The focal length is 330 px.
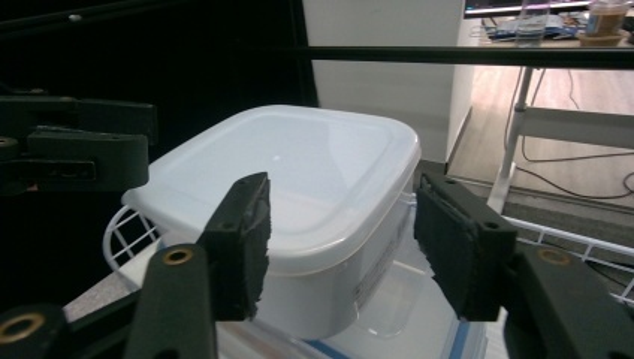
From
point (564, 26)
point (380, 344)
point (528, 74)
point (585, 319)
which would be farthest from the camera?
point (528, 74)

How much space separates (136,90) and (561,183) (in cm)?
190.7

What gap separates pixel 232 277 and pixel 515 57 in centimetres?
97.0

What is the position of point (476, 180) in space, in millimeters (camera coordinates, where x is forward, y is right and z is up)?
(1662, 819, -6)

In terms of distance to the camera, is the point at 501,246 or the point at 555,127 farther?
the point at 555,127

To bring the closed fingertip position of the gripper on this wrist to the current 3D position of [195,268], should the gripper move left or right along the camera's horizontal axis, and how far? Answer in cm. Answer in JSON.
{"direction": "left", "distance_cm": 3.3}

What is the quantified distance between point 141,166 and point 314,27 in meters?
1.54

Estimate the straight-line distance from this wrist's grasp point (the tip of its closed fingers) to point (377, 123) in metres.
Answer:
0.13

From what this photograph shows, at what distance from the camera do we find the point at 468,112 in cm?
214.3

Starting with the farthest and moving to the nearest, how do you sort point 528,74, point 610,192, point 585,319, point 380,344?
point 610,192 → point 528,74 → point 380,344 → point 585,319

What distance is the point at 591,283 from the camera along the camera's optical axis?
0.192ft

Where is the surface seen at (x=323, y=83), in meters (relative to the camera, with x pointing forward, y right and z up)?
(1.725, 0.039, 0.510)

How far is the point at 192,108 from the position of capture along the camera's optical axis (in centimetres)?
128.3

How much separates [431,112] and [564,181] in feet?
2.45

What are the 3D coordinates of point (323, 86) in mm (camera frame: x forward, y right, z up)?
(1737, 39, 497)

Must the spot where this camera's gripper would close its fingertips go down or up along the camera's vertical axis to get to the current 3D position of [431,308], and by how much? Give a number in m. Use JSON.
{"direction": "down", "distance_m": 0.057}

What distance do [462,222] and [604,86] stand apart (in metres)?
3.01

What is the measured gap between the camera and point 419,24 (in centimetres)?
130.0

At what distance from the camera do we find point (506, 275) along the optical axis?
70 mm

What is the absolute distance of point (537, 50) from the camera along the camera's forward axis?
791mm

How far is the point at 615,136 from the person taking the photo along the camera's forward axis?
1.31 meters

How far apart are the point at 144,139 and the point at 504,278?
136 mm

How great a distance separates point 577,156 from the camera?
1742 mm

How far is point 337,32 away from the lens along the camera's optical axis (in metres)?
1.47

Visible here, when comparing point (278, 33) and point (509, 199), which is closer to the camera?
point (278, 33)

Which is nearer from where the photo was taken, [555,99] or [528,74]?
[528,74]

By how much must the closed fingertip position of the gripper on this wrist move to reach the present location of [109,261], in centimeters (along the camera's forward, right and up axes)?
(18.3, -19.8, -6.8)
